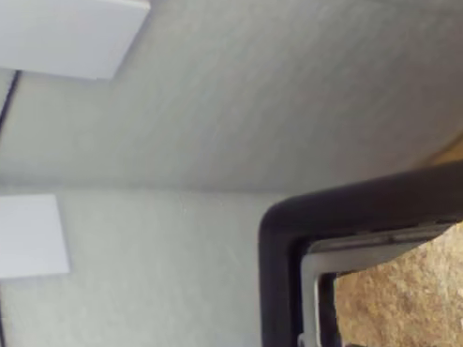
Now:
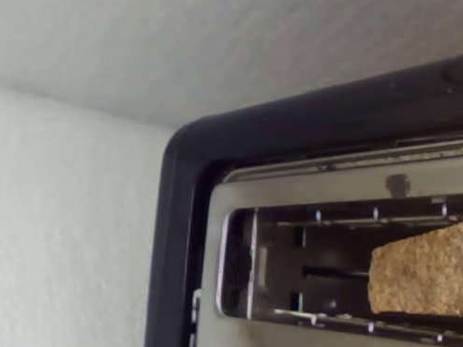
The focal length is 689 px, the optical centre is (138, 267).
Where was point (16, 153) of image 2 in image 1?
[138, 237]
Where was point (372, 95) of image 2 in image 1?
[413, 187]
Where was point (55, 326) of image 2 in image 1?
out of view
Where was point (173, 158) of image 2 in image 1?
[268, 235]
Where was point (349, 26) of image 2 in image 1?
[394, 100]
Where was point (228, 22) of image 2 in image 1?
[294, 114]
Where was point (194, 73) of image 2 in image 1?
[271, 152]
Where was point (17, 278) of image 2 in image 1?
[154, 337]
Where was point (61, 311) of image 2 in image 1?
out of view
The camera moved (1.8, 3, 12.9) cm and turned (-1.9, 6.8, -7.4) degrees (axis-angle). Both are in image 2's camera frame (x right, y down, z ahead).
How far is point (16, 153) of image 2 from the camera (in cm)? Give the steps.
In image 1: (138, 237)
Lens distortion: small
With the camera's turn undone = (138, 237) rotated by (1.9, -6.8, 7.4) degrees = (61, 209)
Disparity in y = 209 - 153 = 56 px
Pixels from centre = 209 - 267 = -58 px
Depth = (focal length * move down - pixels from centre * move ahead) / disparity = (689 * 3 - (-58) * 12.9) / 56 = (2067 - (-748.2)) / 56 = 2815.2 / 56 = 50.3 cm
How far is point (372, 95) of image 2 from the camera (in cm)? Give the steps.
In image 1: (413, 187)
Lens distortion: small
With the camera's turn undone = (413, 187) rotated by (1.9, -6.8, 7.4) degrees = (332, 197)
Disparity in y = 197 - 95 = 102 px
Pixels from centre = 197 - 267 = -70 px
Depth = (focal length * move down - pixels from centre * move ahead) / disparity = (689 * 3 - (-70) * 12.9) / 102 = (2067 - (-903)) / 102 = 2970 / 102 = 29.1 cm
